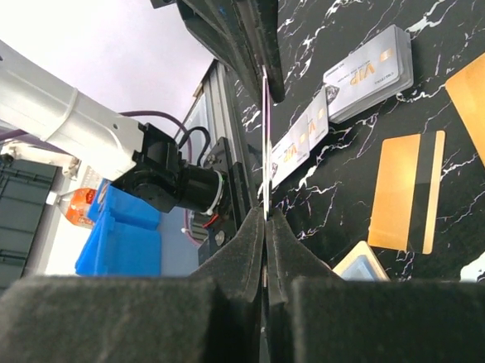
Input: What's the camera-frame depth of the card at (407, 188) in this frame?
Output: Approximately 25.9 centimetres.
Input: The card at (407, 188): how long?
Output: Approximately 8.5 centimetres.
